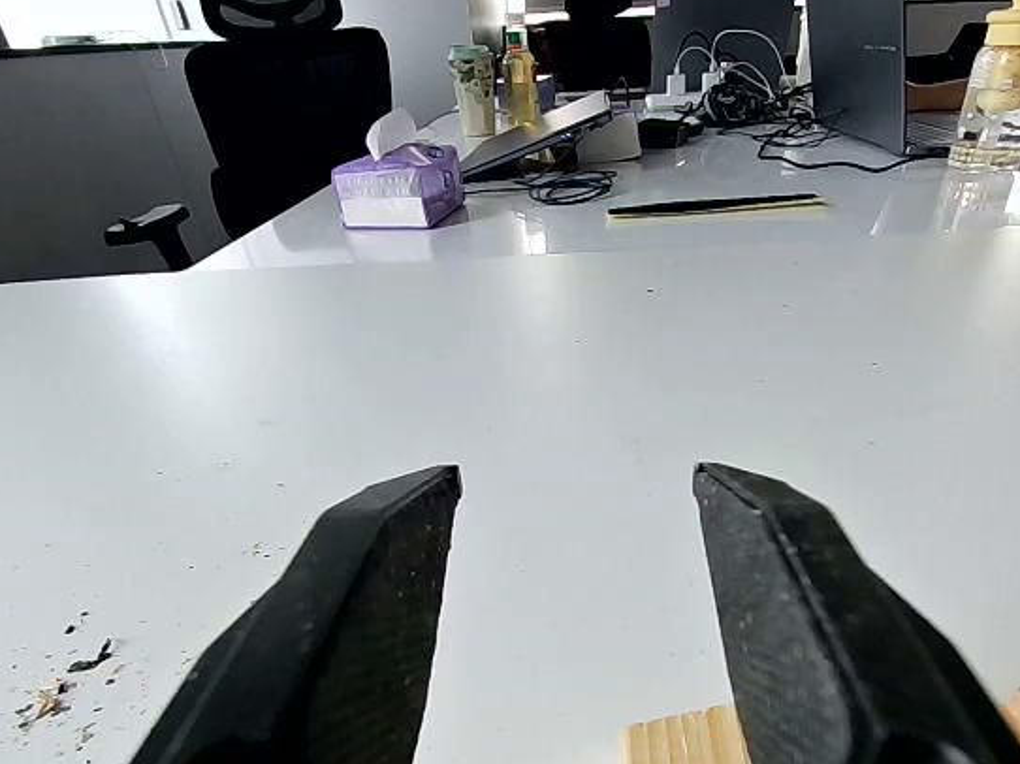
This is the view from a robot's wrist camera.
Let me know the length of the purple tissue box at (396, 185). Answer in inches.
Somewhere around 5.7 inches.
depth of the purple tissue box at (396, 185)
Answer in inches.
Its depth is about 24.3 inches.
